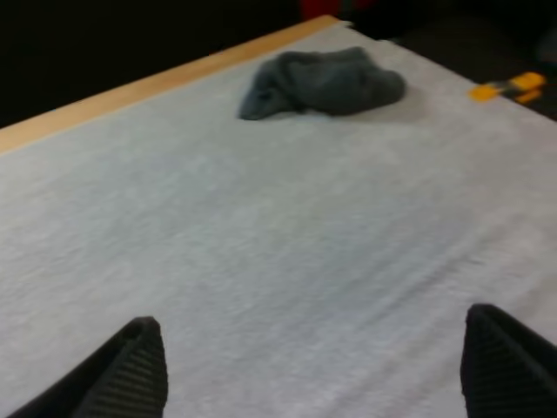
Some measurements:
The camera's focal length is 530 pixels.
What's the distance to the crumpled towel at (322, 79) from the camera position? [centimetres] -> The depth is 64.8 centimetres.
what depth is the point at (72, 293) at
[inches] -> That's 18.7 inches.
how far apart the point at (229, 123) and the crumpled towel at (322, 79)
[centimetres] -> The distance is about 12.7 centimetres.
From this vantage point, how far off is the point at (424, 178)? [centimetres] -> That's 59.6 centimetres.
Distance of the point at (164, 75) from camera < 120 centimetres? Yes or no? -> yes
